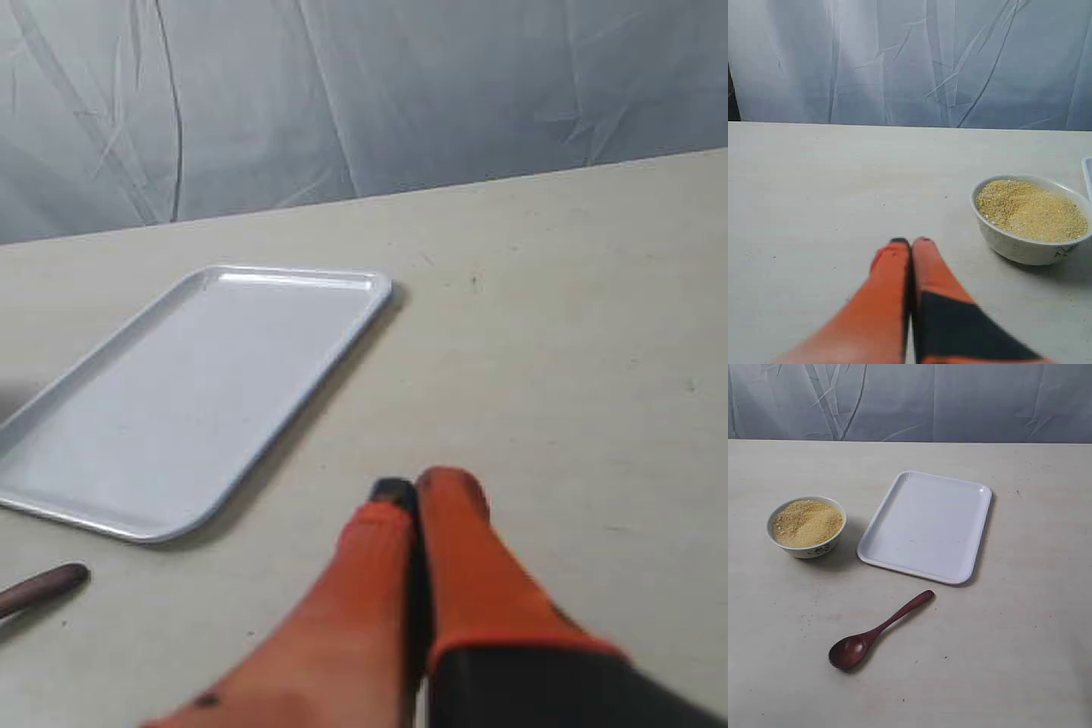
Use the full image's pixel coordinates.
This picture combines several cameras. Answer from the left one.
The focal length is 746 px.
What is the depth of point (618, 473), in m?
0.356
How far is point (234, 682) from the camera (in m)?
0.067
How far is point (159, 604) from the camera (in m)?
0.348
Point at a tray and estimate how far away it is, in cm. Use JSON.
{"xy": [184, 398], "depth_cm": 48.0}
